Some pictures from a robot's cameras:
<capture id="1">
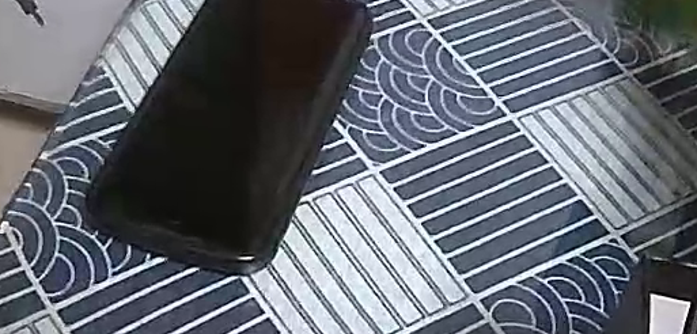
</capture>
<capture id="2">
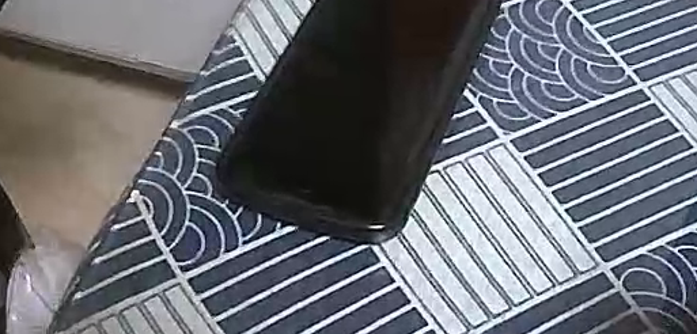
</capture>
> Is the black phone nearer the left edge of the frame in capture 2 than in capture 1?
no
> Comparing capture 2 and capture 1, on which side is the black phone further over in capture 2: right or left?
right
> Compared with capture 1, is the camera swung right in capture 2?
no
